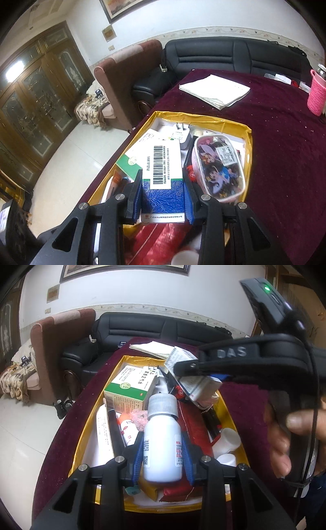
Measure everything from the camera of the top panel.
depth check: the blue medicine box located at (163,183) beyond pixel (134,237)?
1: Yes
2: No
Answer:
2: No
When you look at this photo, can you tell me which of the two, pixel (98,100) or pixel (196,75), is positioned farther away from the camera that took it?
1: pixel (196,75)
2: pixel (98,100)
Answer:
2: pixel (98,100)
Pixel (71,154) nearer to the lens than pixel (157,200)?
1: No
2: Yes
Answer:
1: No
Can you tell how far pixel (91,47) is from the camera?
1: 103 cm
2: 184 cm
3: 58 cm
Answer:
2: 184 cm
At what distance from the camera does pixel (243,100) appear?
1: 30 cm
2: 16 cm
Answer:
1: 30 cm
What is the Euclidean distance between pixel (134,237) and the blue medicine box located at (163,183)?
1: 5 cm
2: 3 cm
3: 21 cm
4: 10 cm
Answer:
4: 10 cm
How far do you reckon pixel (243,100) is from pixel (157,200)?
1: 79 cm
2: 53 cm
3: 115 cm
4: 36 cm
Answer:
4: 36 cm
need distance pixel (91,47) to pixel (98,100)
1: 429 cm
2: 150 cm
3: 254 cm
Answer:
2: 150 cm
